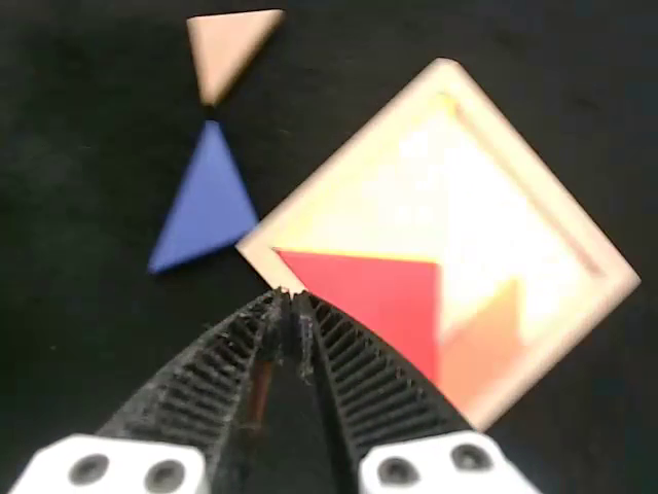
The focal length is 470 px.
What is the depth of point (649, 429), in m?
0.210
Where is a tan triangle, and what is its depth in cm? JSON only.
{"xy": [224, 40], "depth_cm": 19.5}
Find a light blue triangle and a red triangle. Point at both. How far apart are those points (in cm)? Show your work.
Light blue triangle: pixel (211, 213), depth ≈ 19.2 cm
Red triangle: pixel (389, 295), depth ≈ 19.9 cm
Gap across the image ≈ 8.2 cm
Depth gap = 19.9 - 19.2 = 0.7 cm
Total distance = √(gap across the image² + depth gap²) = √(8.2² + 0.7²) = 8.2 cm
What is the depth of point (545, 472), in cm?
20.7
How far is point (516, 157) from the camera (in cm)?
20.3
